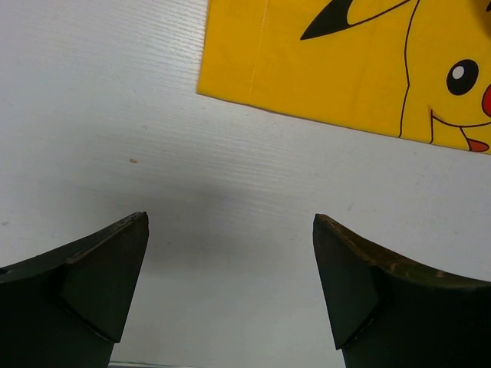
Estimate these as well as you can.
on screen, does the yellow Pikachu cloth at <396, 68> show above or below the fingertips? above
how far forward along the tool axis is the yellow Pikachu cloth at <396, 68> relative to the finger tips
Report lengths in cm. 15 centimetres
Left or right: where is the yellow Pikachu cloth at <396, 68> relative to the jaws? right
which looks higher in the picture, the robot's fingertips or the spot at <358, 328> the robot's fingertips
